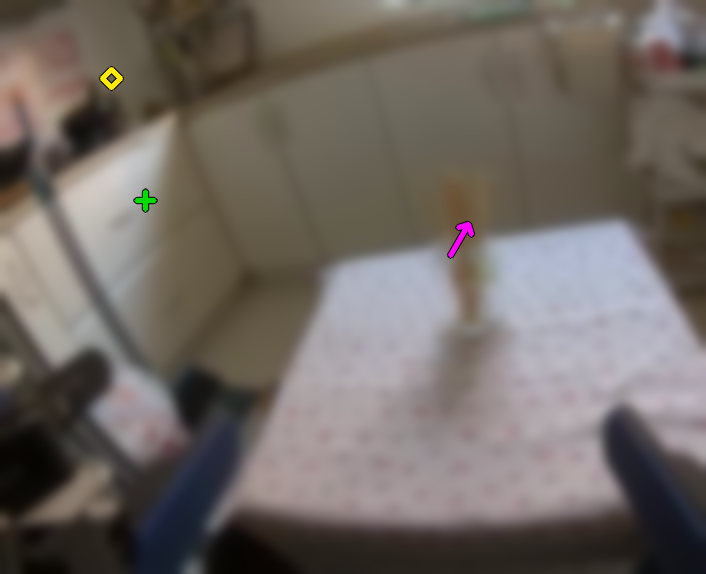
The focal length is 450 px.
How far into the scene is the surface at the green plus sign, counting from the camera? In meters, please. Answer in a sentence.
The distance from the camera to the surface at the green plus sign is 1.362m.
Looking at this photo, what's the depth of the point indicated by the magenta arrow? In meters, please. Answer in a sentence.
From where the picture was taken, the point indicated by the magenta arrow is about 0.531m away.
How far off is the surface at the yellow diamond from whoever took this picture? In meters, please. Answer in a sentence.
The surface at the yellow diamond lies at roughly 1.706m from the camera.
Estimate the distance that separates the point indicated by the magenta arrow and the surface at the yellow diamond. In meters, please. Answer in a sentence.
Going straight from the point indicated by the magenta arrow to the surface at the yellow diamond covers 1.962m.
